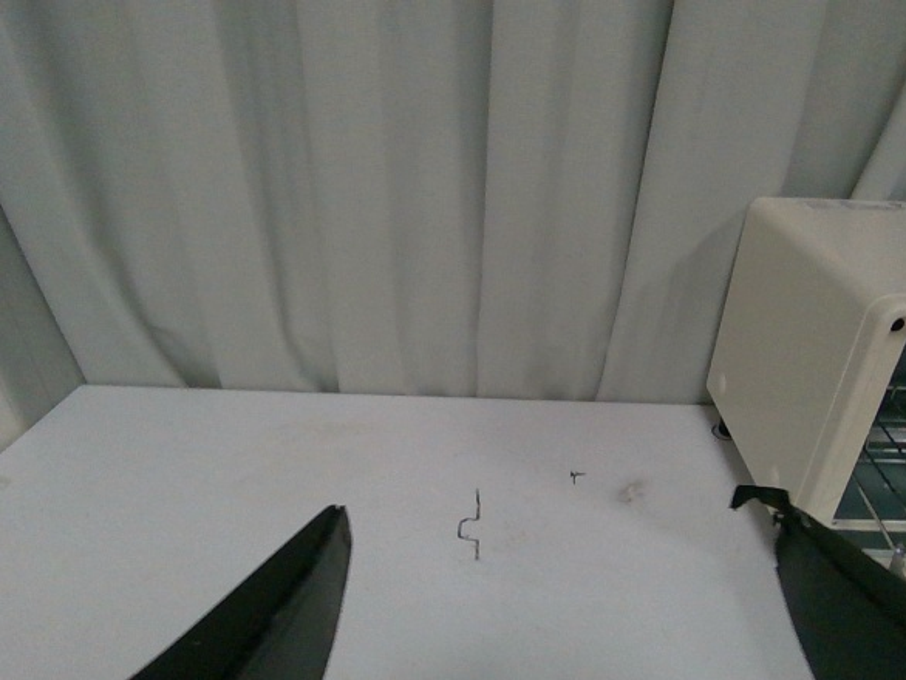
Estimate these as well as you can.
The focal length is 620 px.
Q: How far in front of the end effector tip, along its axis, is the oven at (818, 354)? No need to be exact. Spell it out.
A: twenty-four centimetres
Q: Is the oven at (818, 354) leftward or rightward of the gripper?
A: right
